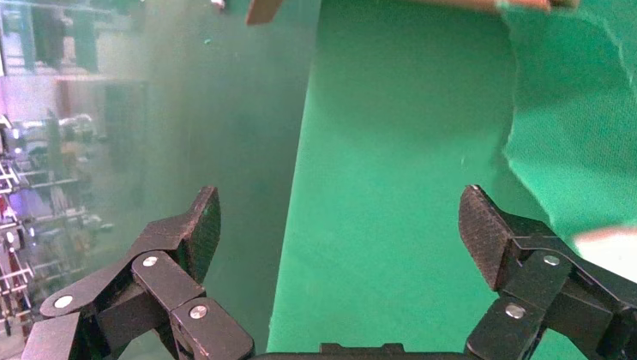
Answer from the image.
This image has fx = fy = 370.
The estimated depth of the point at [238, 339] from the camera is 0.079 meters.
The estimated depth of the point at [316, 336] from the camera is 0.387 meters.
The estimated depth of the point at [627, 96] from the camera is 0.184 meters.
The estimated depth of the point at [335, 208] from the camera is 0.333 meters.
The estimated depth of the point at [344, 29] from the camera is 0.288 meters.
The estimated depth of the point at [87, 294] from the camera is 0.095 meters.
